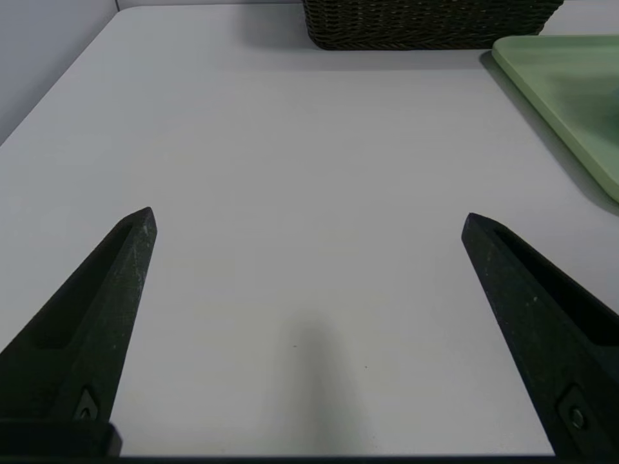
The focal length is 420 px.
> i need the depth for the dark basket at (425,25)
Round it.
about 17 inches
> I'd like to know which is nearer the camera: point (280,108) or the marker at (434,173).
not in this picture
